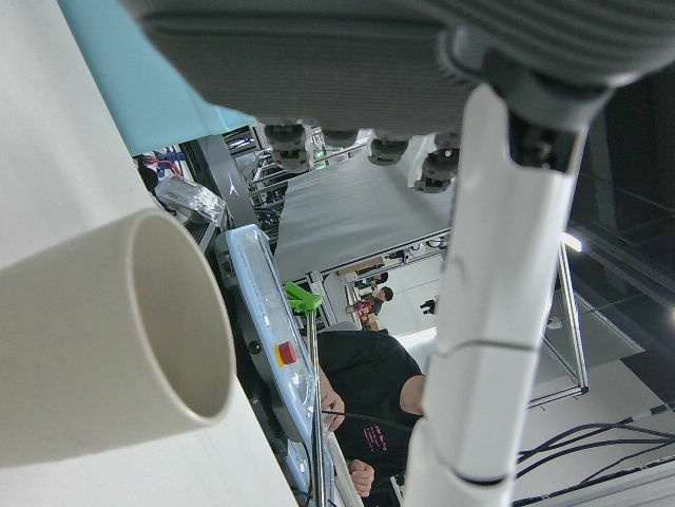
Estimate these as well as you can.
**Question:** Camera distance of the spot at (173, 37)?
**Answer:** 8 cm

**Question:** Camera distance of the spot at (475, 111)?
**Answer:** 8 cm

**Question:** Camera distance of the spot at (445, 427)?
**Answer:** 9 cm

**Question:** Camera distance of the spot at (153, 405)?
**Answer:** 16 cm

